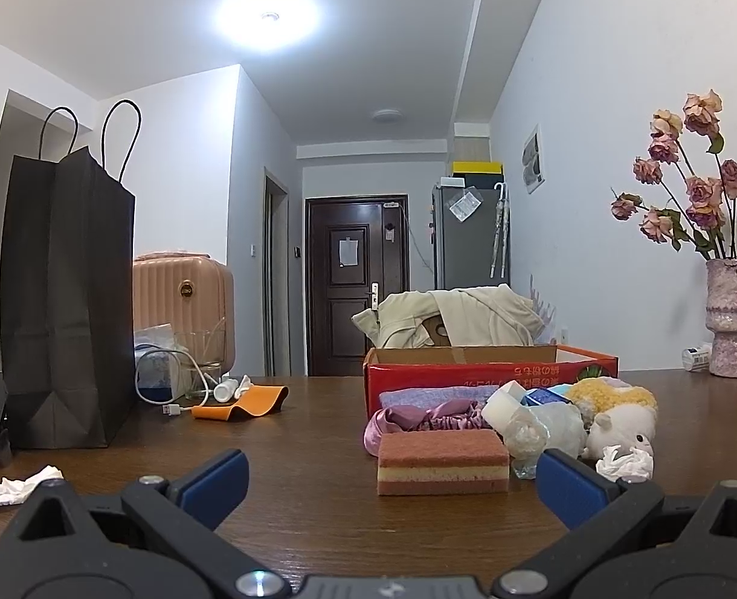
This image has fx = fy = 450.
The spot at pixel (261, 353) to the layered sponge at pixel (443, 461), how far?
roughly 3.57 m

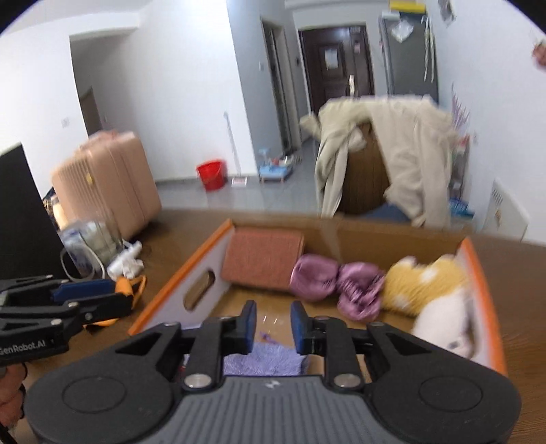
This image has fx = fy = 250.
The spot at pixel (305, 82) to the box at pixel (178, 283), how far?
roughly 4.59 m

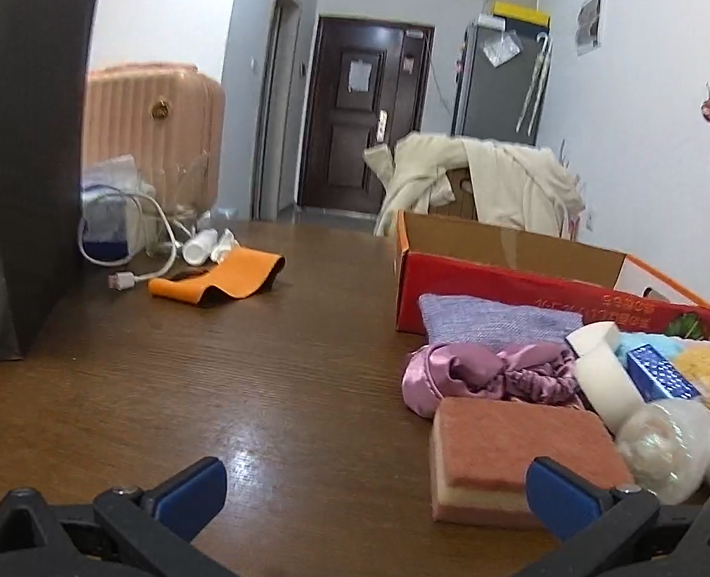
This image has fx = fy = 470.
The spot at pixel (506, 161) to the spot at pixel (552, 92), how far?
roughly 1.88 m

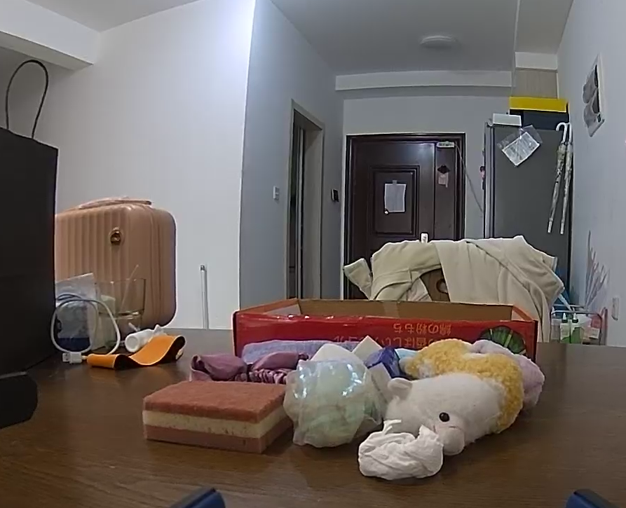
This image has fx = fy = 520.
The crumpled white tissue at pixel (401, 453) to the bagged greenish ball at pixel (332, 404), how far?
roughly 0.07 m

